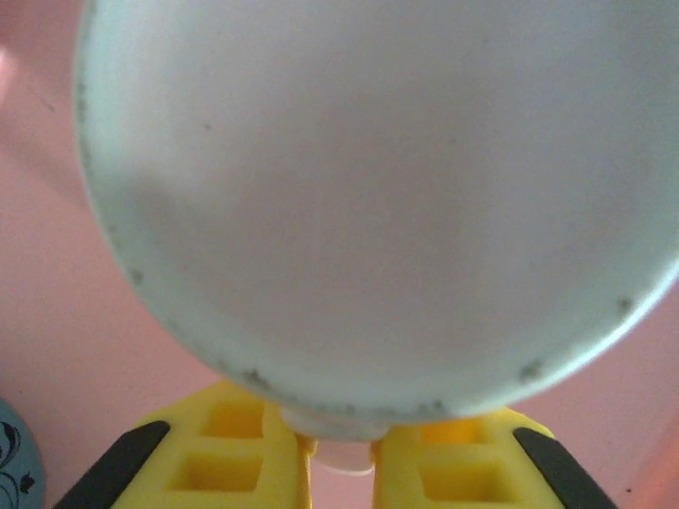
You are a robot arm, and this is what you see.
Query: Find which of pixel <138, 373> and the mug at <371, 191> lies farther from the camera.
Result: Pixel <138, 373>
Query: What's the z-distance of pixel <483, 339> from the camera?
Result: 0.046 meters
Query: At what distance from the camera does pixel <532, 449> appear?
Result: 0.058 meters
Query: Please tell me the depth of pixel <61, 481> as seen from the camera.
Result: 0.154 meters
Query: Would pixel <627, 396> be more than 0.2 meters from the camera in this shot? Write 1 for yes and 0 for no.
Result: 0
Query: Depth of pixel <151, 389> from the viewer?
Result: 0.147 meters
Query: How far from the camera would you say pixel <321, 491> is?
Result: 0.143 meters
